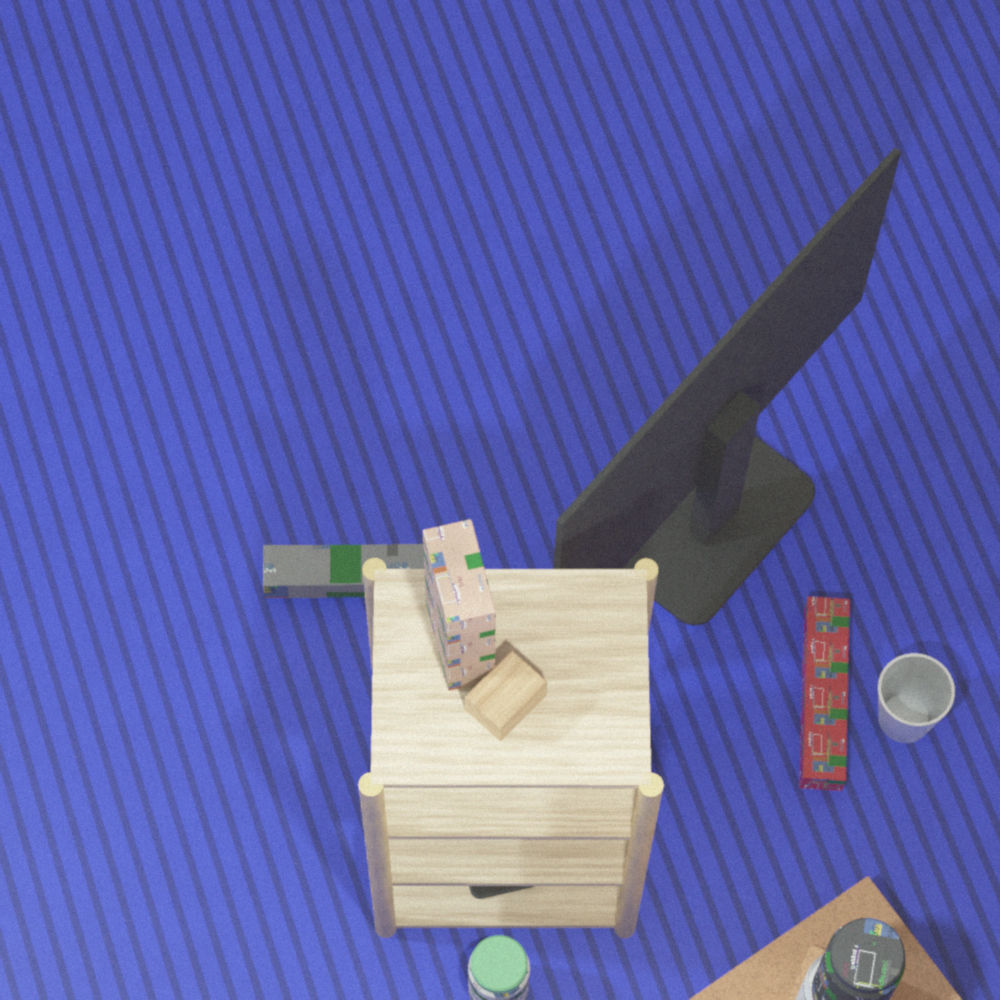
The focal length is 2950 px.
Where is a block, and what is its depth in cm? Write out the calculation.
Position in the image: (506, 695)
Endpoints: (479, 722), (532, 669)
Span in the image = √((532 − 479)² + (722 − 669)²) = 75 px
Real span ≈ 6.6 cm
Depth = focal length × real span / span in the image = 2950 × 6.6 / 75 = 259.6 cm
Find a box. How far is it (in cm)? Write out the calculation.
Position in the image: (329, 568)
Endpoints: (343, 545), (343, 597)
Span in the image = 597 − 545 = 52 px
Real span ≈ 5.5 cm
Depth = focal length × real span / span in the image = 2950 × 5.5 / 52 = 312.0 cm
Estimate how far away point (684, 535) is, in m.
3.173
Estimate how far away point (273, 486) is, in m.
3.202
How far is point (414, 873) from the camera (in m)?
2.861
